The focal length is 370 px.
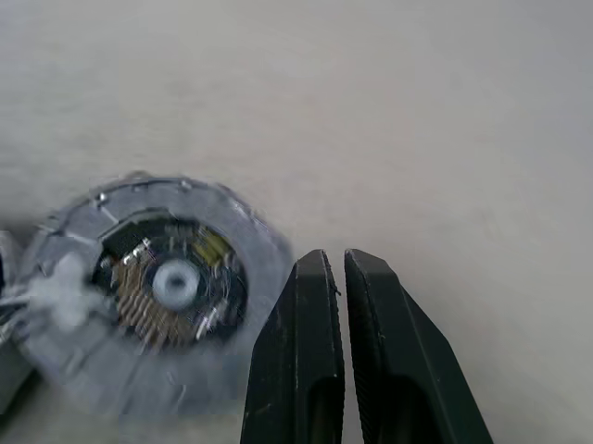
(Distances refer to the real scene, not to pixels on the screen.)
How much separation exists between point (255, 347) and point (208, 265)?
2.04 inches

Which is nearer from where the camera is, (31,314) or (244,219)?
(31,314)

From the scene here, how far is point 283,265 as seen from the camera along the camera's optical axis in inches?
4.65

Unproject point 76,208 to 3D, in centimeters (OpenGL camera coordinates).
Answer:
(-7.3, 0.5, -12.2)

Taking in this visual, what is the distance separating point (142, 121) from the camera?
159 millimetres

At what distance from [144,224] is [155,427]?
6.3cm

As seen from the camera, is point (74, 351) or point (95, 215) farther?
point (95, 215)

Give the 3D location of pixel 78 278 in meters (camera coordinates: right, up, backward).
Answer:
(-0.062, -0.017, -0.106)

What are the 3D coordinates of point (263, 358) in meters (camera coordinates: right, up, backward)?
(-0.005, -0.024, -0.064)

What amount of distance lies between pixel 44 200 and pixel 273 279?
0.088m

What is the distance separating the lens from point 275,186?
15.0 cm

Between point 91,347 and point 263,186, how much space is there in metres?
0.082

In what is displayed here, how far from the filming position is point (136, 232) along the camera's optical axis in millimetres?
123

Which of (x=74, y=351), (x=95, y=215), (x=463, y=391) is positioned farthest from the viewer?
(x=95, y=215)

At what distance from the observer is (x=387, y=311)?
6.8 centimetres

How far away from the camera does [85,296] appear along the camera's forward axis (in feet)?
0.346

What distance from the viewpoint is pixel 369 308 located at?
0.070 meters

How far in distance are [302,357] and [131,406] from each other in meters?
0.064

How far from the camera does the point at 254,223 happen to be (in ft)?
0.429

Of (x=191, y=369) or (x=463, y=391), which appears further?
(x=191, y=369)

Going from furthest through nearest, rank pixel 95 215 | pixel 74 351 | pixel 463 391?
pixel 95 215 → pixel 74 351 → pixel 463 391

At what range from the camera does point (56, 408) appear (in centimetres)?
10.0

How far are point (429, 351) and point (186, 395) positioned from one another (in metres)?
0.071
